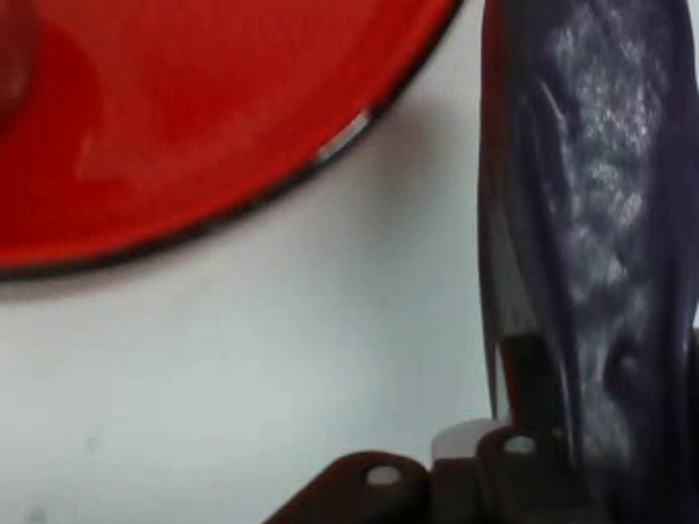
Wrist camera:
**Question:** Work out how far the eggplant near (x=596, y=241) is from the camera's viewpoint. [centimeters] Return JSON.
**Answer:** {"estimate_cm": 18.3}

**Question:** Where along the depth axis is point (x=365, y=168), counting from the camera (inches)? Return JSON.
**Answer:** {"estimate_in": 12.7}

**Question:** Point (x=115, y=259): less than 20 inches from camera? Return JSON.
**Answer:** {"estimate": true}

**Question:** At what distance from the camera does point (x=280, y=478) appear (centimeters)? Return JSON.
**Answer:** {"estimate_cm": 30.4}

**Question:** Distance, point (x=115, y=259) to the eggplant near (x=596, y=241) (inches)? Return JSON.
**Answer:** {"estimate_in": 5.7}

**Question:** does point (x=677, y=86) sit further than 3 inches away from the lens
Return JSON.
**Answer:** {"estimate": true}

